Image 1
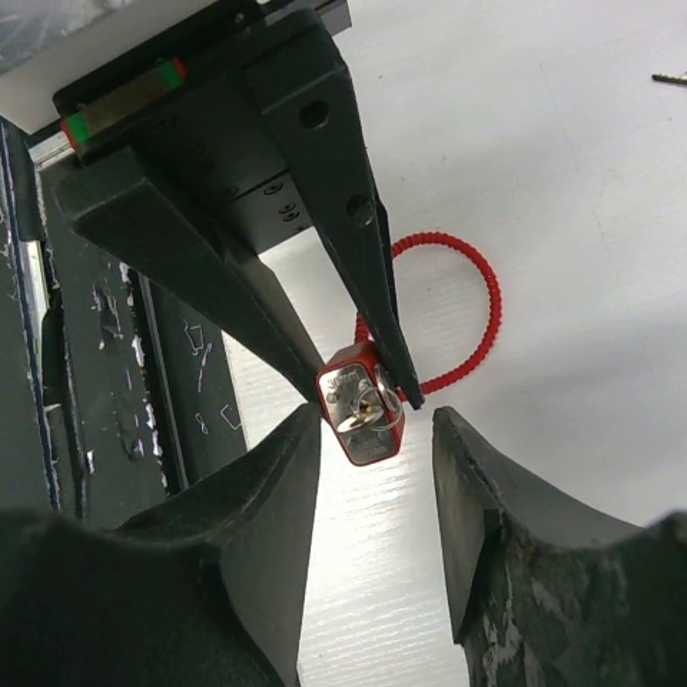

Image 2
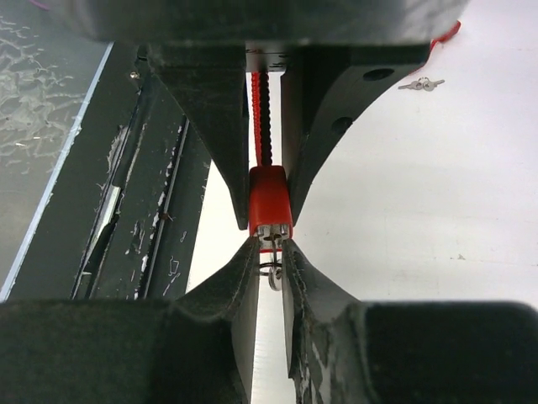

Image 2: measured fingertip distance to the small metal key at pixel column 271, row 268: 1.1 centimeters.
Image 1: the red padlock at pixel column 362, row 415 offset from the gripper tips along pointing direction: 0.9 centimeters.
